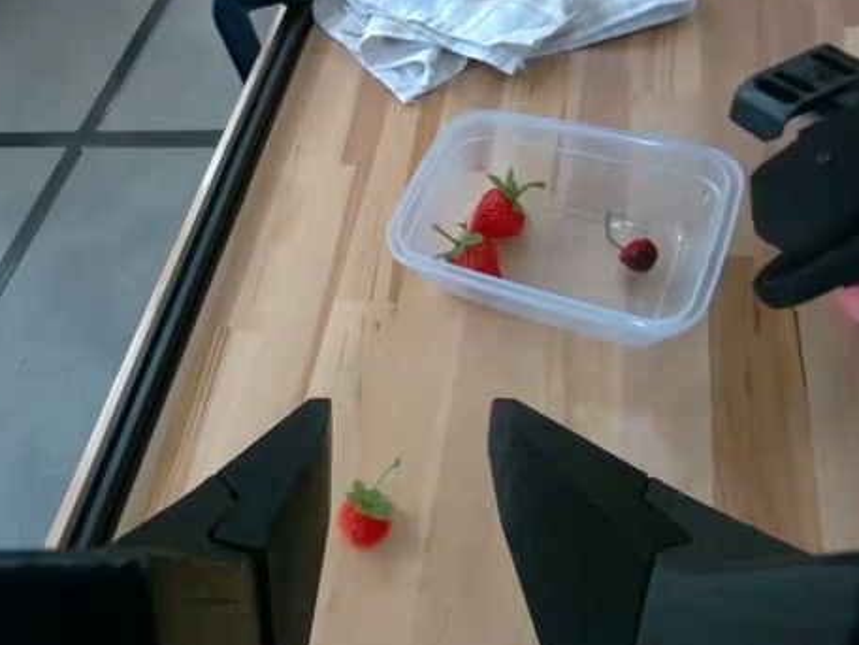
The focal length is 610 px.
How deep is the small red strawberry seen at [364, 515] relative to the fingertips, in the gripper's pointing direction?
Approximately 16.6 centimeters.

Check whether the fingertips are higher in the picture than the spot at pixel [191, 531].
Yes.

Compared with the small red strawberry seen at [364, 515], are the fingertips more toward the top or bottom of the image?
The fingertips are nearer the top of the image than the small red strawberry seen at [364, 515].

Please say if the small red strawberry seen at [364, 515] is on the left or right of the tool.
I'm going with left.

